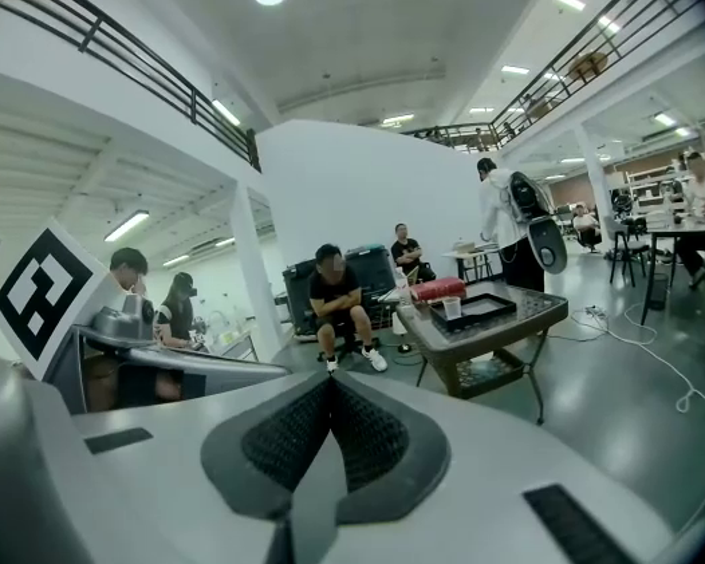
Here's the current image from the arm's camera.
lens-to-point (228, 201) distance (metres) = 2.26
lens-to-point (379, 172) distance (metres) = 3.05
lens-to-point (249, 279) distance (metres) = 2.40
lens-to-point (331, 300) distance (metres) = 1.58
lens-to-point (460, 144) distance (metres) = 4.37
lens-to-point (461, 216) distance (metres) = 3.13
